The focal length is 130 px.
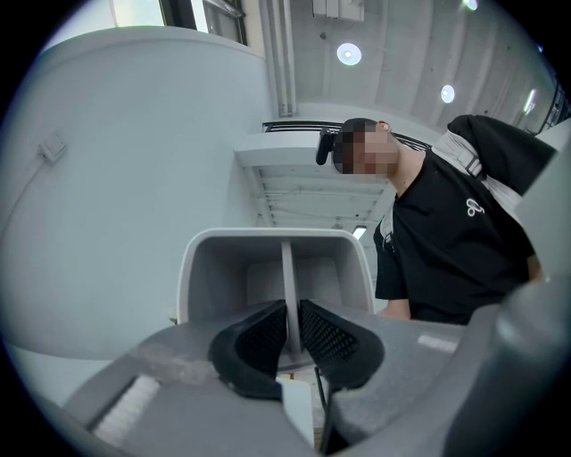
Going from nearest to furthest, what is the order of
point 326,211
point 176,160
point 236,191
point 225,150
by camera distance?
point 176,160
point 225,150
point 236,191
point 326,211

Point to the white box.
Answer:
[222,276]

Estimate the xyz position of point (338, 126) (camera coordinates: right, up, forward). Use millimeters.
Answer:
(792, 1719, 1798)

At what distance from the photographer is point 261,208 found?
6.540 feet

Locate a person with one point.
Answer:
(454,242)

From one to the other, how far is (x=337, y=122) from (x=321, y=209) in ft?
4.99

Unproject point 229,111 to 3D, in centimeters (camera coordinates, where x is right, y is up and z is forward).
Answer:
(-56.7, 113.8, 95.7)

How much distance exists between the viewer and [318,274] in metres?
0.15

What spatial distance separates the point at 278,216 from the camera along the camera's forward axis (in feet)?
7.99

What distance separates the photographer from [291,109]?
2.35m

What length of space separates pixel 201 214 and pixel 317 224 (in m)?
2.02

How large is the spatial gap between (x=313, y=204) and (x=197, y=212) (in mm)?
1673

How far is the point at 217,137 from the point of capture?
2.901ft

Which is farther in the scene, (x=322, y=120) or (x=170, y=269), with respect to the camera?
(x=322, y=120)

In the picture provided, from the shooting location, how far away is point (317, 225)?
2.54m

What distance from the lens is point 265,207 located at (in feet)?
6.68

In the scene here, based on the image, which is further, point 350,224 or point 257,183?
point 350,224

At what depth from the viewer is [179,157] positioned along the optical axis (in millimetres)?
591

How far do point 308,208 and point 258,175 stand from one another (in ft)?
3.15
